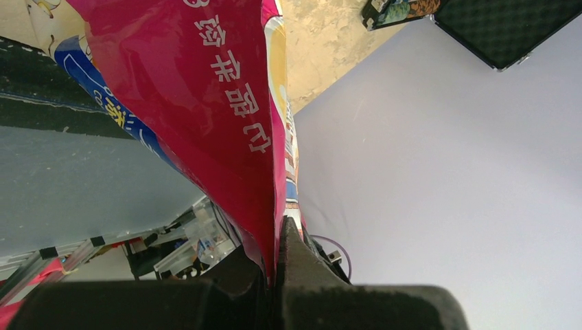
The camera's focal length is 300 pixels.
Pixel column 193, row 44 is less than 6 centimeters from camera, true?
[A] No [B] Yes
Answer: A
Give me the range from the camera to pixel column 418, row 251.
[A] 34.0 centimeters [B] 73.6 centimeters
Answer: B
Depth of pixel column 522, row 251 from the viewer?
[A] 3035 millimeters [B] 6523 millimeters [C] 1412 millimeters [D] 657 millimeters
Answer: D
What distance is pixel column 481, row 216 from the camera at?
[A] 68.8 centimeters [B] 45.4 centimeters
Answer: A
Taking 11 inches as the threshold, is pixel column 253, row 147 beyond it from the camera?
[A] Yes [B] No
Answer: B
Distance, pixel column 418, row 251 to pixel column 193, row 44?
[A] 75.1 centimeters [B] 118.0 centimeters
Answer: A
